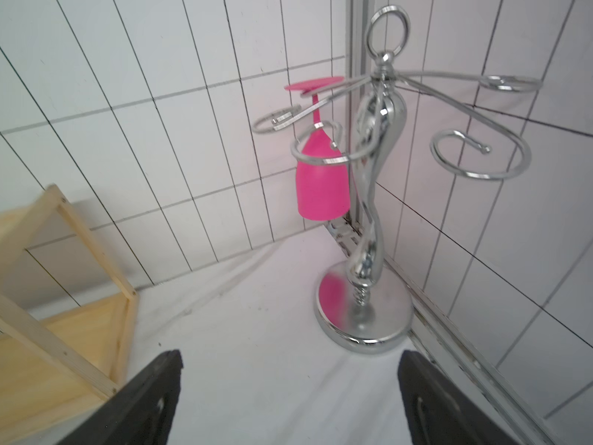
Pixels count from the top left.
Point <9, 240> — depth? No need to be exact.
24 centimetres

depth of point <413, 187>
No need to be exact.
41 centimetres

Pick the farther one: point <365, 382> or point <559, 118>.
point <365, 382>

How far into the scene is point <503, 336>, counting from the camera? No need to be exact.
32 centimetres

